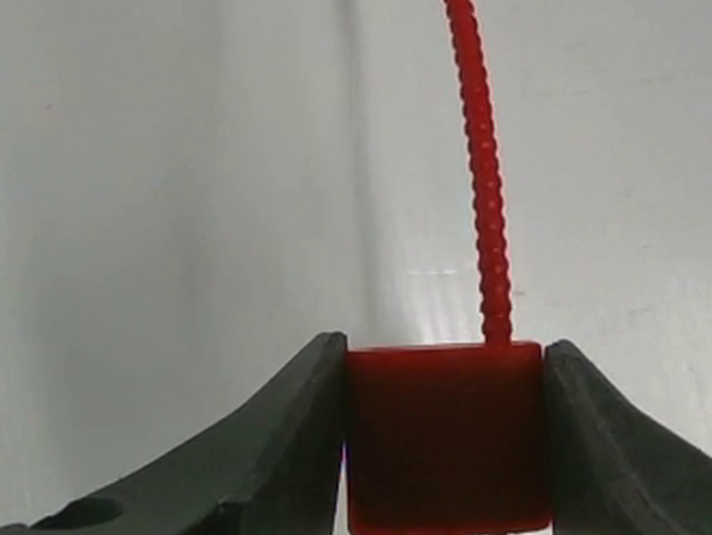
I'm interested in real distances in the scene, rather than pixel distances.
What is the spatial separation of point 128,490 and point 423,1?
20.6cm

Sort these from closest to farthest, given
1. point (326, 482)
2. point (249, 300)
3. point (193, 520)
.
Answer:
point (193, 520) < point (326, 482) < point (249, 300)

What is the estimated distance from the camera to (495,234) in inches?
5.76

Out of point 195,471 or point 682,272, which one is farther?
point 682,272

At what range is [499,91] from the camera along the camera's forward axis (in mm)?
257

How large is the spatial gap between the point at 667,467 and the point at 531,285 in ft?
0.557

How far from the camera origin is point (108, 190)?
25.0 cm

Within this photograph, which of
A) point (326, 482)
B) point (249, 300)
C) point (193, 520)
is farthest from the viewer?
point (249, 300)

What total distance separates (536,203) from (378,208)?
0.160 ft

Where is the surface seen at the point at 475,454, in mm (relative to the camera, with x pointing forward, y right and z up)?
(132, 19, -29)

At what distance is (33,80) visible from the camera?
0.823ft

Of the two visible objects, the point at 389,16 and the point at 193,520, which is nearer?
the point at 193,520

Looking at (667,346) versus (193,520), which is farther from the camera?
(667,346)

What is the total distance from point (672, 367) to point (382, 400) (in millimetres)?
152

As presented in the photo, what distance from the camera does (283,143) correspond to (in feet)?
0.830

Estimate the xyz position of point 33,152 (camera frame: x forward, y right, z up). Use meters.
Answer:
(0.250, -0.090, 0.033)

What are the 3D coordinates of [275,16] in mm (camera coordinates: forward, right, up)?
(255, -24, 75)

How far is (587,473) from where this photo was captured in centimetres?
9.2

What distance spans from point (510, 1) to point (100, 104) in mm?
127

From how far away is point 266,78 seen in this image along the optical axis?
0.254m

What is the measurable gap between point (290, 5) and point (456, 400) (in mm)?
162

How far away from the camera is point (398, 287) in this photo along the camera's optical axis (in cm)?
25.2

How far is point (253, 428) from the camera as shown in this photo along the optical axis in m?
0.102
